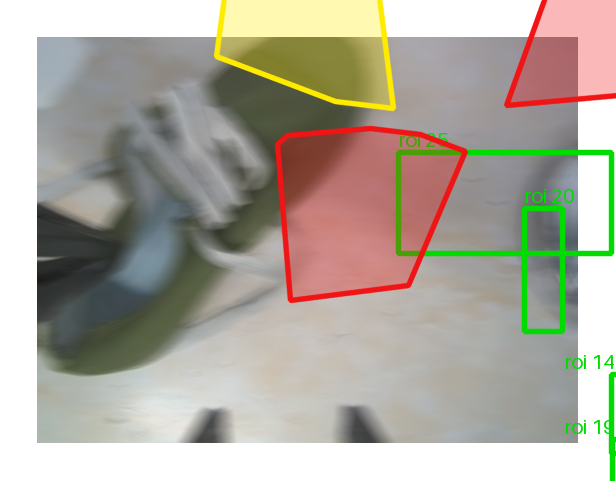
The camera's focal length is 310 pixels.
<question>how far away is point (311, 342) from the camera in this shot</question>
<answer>228 mm</answer>
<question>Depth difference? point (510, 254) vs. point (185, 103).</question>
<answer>90 mm</answer>
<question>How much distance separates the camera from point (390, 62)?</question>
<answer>240 mm</answer>
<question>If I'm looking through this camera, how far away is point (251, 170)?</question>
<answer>164 mm</answer>
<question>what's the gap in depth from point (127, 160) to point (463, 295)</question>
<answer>79 mm</answer>
